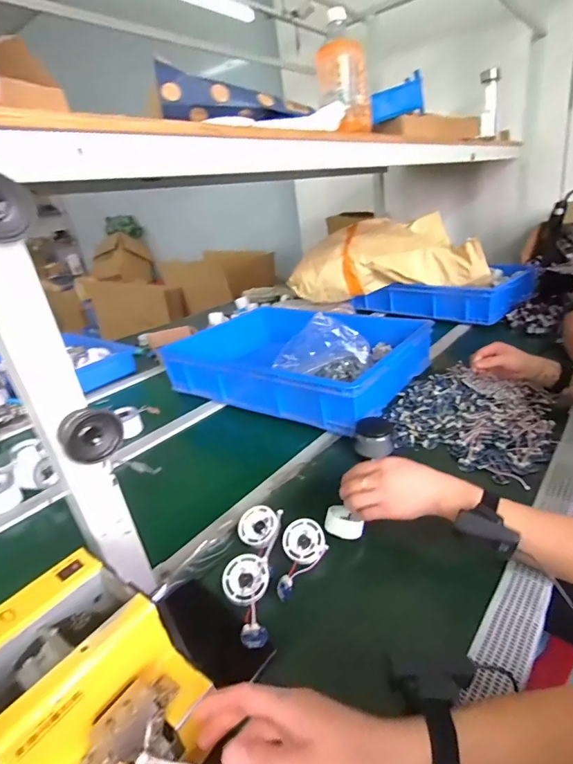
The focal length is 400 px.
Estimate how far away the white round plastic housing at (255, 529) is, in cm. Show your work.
Edges: (236, 526), (279, 526)
True size ≈ 6.1 cm
Size in pixels = 279 − 236 = 43 px
Distance = focal length × true size / size in pixels = 400 × 6.1 / 43 = 56.7 cm
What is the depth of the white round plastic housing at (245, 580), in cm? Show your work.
Edges: (245, 553), (245, 606)
True size ≈ 6.6 cm
Size in pixels = 606 − 553 = 53 px
Distance = focal length × true size / size in pixels = 400 × 6.6 / 53 = 49.8 cm
